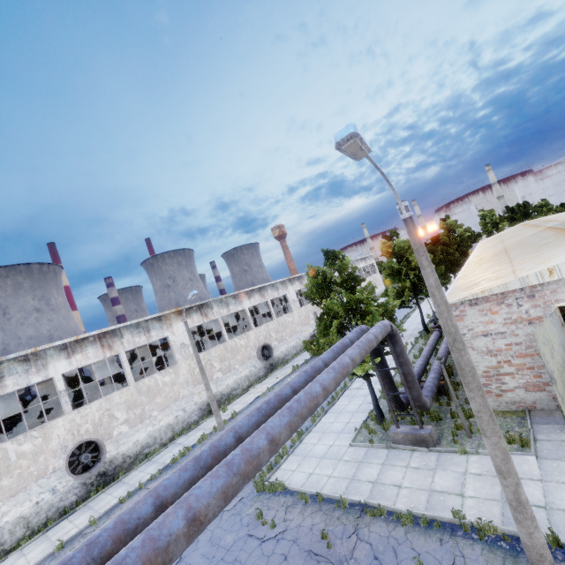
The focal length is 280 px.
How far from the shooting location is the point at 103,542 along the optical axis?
4164 mm

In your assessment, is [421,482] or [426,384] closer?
[421,482]

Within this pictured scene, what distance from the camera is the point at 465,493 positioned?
29.3 feet

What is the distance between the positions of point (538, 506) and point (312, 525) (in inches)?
265

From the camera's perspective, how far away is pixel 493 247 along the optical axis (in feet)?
89.5

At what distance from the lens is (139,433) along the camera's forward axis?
825 inches

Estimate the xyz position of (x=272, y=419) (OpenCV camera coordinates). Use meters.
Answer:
(-0.22, 2.95, 6.08)

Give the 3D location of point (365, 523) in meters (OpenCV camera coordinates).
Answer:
(2.70, 7.79, 9.15)

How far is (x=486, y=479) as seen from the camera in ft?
29.9

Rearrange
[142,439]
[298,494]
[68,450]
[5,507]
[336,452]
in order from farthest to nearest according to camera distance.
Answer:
[142,439]
[68,450]
[5,507]
[336,452]
[298,494]

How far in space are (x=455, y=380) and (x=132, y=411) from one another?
22.0 metres

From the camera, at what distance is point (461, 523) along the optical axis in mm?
7973

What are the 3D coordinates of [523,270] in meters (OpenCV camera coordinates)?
(9.96, -0.49, 11.65)

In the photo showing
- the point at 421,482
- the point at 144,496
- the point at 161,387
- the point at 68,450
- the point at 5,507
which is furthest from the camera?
the point at 161,387

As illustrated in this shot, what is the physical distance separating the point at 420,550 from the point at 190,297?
57.3ft

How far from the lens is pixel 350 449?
13.2m

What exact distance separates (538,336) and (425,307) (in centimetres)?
3014

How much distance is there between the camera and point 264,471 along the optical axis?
13.5 metres

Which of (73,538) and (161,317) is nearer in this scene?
(73,538)

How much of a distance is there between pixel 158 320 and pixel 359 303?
18.0 m

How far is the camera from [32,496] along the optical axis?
1612 cm

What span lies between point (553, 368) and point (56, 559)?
22034 mm
